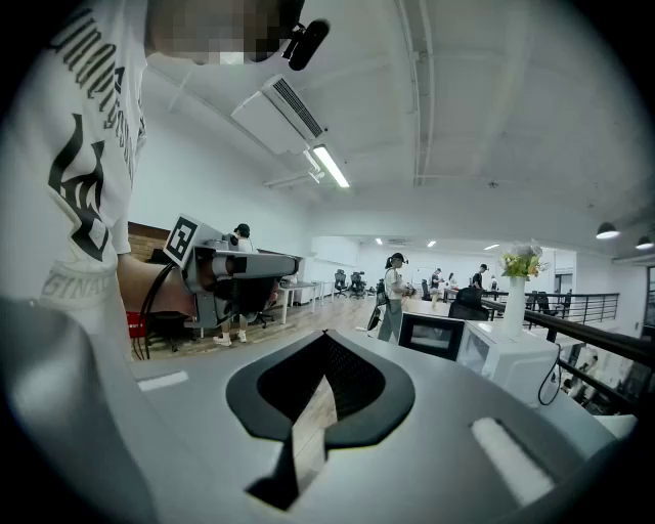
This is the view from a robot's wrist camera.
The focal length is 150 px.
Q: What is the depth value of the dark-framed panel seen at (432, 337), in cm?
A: It's 70.5 cm away.
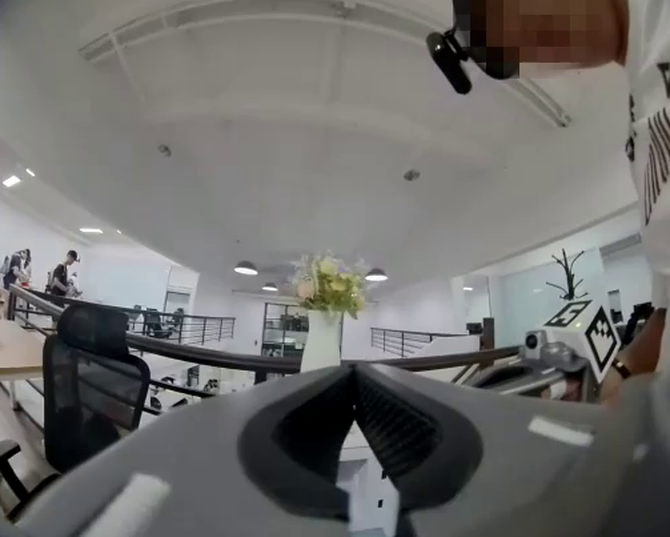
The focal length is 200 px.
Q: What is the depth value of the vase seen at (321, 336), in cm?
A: It's 41.8 cm away.
